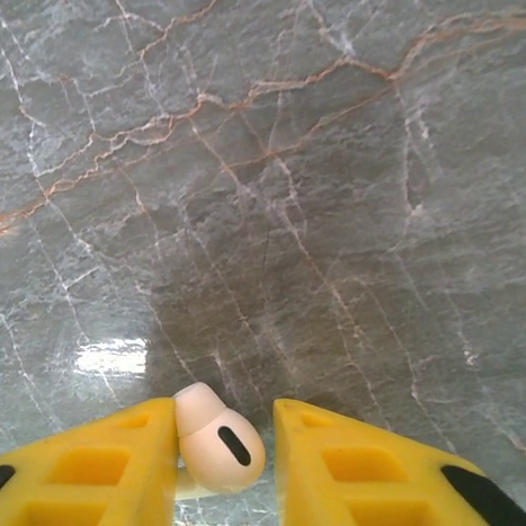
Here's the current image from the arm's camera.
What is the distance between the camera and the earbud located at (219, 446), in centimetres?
8.3 cm
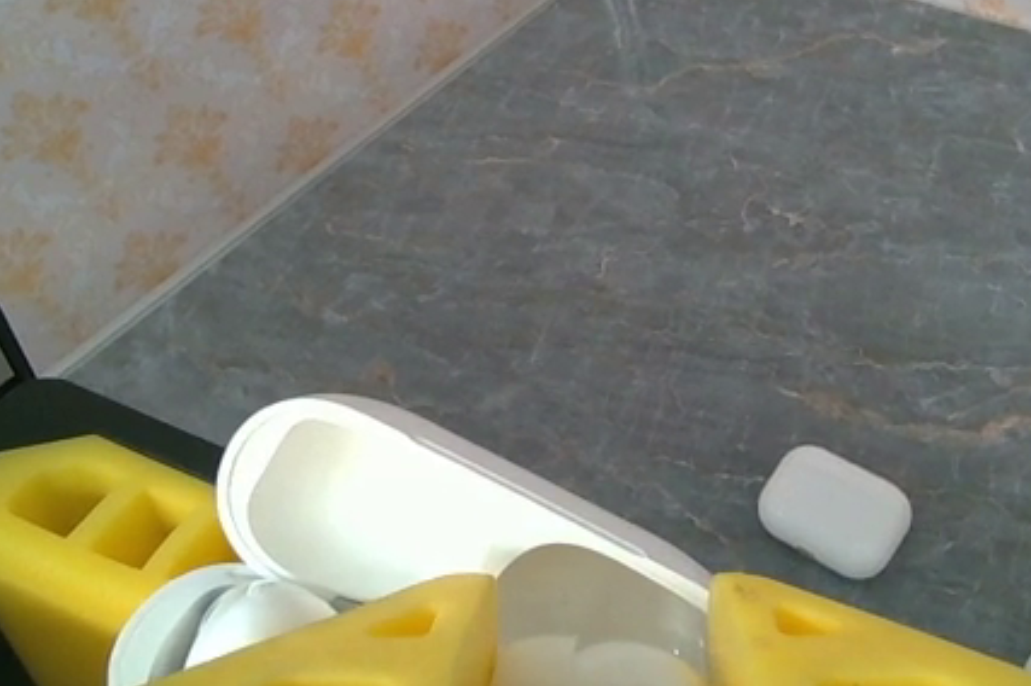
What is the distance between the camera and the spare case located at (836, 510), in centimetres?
39.2 cm
